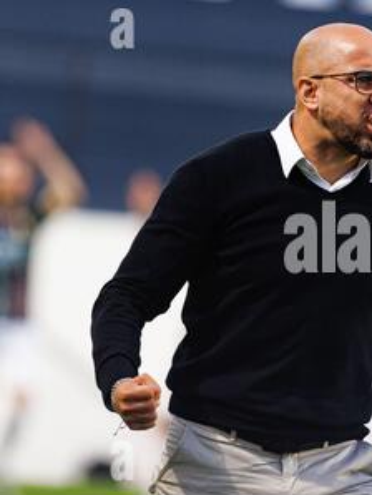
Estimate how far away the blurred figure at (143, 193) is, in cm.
1460.9
